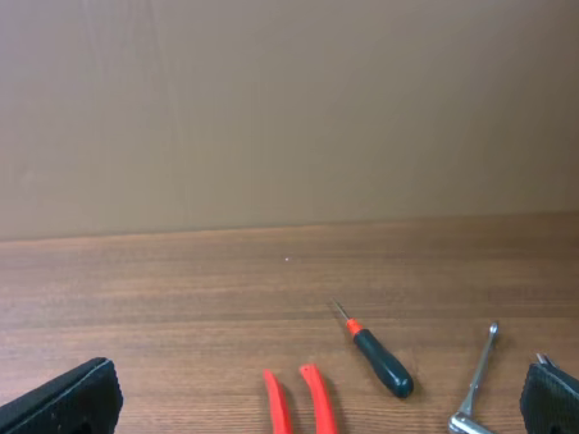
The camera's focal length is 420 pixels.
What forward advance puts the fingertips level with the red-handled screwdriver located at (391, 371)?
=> 0.182 m
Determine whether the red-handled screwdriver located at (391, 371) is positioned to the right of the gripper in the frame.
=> yes
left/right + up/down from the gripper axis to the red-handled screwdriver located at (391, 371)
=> right 0.055 m, then down 0.169 m
